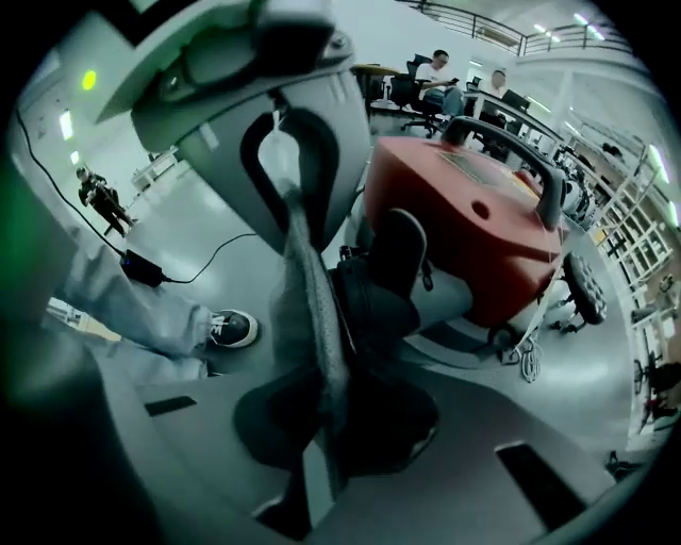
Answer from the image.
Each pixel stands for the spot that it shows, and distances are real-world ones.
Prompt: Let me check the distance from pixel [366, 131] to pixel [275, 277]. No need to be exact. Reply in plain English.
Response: The distance separating pixel [366, 131] and pixel [275, 277] is roughly 22 inches.

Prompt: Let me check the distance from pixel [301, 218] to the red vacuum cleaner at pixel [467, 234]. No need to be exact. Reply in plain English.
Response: The distance separating pixel [301, 218] and the red vacuum cleaner at pixel [467, 234] is roughly 4 inches.

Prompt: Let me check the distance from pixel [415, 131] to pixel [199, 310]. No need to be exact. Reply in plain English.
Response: The distance separating pixel [415, 131] and pixel [199, 310] is roughly 113 inches.

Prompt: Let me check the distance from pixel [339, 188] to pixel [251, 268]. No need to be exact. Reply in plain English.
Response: The distance separating pixel [339, 188] and pixel [251, 268] is roughly 24 inches.

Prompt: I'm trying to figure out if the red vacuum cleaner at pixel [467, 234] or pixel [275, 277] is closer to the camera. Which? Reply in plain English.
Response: Between the red vacuum cleaner at pixel [467, 234] and pixel [275, 277], the one that comes first in depth is the red vacuum cleaner at pixel [467, 234].

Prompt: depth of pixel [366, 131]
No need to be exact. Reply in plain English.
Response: Pixel [366, 131] is at a depth of 3 inches.

